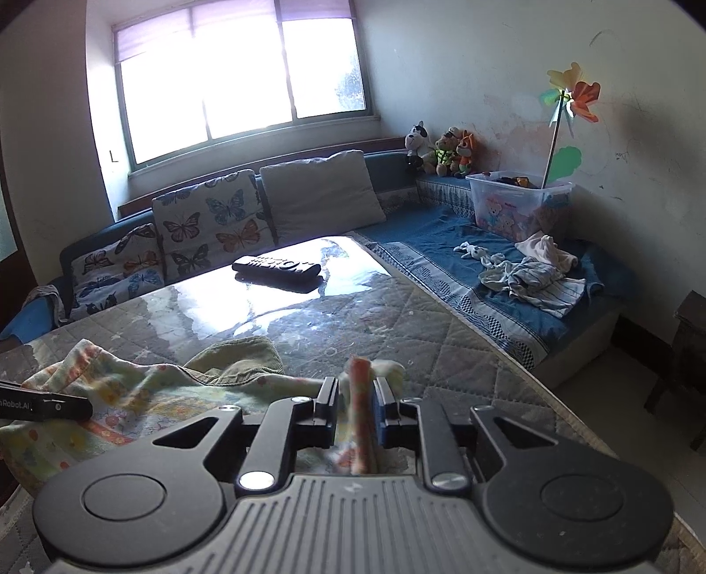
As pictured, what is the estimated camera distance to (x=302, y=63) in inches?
84.42

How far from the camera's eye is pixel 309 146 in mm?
2366

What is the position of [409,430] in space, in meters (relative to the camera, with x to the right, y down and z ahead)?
(0.016, 0.035, 0.087)

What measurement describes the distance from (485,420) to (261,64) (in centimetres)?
289.8

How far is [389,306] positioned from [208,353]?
0.195m

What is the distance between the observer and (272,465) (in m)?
0.061

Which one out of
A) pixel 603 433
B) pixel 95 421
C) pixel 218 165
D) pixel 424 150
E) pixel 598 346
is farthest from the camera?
pixel 218 165

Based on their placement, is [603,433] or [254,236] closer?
[603,433]

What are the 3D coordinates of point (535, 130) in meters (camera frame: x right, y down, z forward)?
(0.817, -0.790, 1.154)

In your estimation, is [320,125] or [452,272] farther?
[320,125]

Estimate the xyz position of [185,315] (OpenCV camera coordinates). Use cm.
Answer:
(-23.4, 1.3, 41.4)

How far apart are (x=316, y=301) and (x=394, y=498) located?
34.6 cm

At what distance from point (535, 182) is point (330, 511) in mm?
1564

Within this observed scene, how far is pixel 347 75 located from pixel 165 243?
204.5 cm

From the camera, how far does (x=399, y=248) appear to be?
1.364 metres

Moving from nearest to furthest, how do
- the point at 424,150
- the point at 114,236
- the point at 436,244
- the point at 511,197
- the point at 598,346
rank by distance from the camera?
the point at 598,346
the point at 511,197
the point at 436,244
the point at 114,236
the point at 424,150

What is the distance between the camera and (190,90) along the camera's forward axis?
1.950 meters

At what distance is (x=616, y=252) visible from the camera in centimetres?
96.2

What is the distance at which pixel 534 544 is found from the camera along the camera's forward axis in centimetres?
3.5

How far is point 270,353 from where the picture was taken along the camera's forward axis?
0.277 m

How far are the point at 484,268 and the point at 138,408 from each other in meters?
1.080

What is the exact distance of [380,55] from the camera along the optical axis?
2.020m

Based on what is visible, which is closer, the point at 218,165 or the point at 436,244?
the point at 436,244
